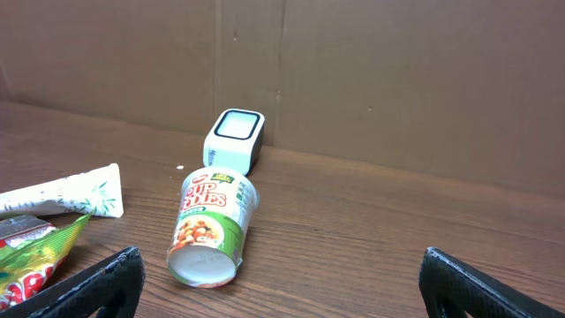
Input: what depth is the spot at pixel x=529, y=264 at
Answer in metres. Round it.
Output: 0.37 metres from the camera.
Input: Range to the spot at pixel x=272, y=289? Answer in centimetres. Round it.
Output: Its depth is about 31 centimetres.
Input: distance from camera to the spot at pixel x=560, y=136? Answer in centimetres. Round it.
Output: That's 52 centimetres.
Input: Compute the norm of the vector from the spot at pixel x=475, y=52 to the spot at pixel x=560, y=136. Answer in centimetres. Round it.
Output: approx 22 centimetres
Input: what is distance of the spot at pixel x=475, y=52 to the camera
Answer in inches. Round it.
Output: Maybe 20 inches.
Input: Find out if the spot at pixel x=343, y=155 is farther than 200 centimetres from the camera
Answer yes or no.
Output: no
